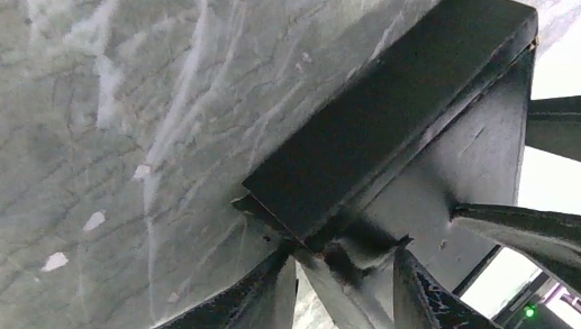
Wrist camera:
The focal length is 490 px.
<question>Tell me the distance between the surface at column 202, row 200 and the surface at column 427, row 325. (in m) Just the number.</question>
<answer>0.060</answer>
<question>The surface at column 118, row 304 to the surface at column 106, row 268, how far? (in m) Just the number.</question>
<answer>0.013</answer>
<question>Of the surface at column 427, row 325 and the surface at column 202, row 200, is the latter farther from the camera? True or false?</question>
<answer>True</answer>
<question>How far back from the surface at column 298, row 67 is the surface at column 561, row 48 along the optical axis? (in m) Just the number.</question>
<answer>0.084</answer>
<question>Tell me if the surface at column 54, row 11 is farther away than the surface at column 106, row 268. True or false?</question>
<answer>False</answer>
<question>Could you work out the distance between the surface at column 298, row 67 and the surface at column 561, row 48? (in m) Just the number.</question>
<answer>0.144</answer>
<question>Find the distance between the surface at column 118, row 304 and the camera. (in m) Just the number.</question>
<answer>0.119</answer>
